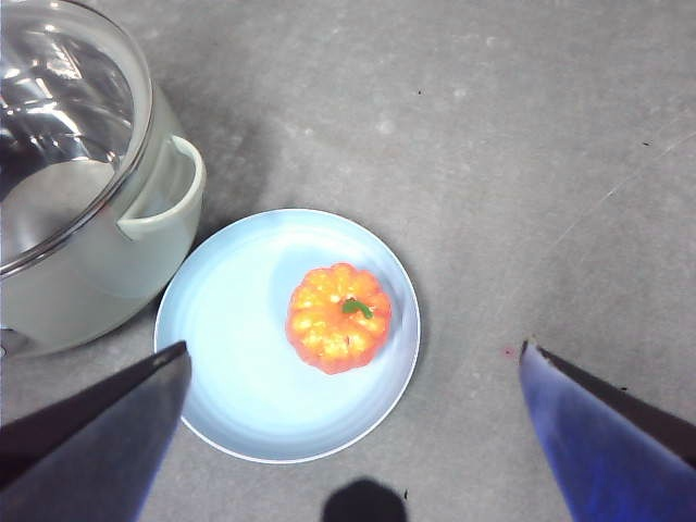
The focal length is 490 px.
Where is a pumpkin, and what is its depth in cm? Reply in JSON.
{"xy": [338, 318], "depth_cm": 34.8}
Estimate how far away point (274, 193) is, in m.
0.455
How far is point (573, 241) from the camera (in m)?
0.438
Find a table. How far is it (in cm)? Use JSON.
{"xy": [522, 163], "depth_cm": 47.3}
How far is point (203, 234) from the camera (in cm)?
43.7
